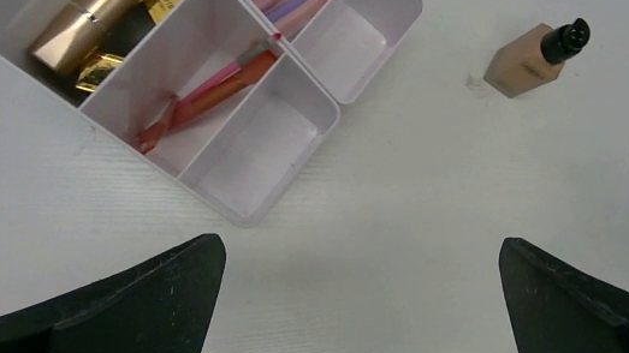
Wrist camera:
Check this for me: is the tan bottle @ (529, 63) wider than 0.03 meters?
yes
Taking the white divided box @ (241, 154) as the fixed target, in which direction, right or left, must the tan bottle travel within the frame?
left
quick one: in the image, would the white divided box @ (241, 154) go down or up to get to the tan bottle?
up
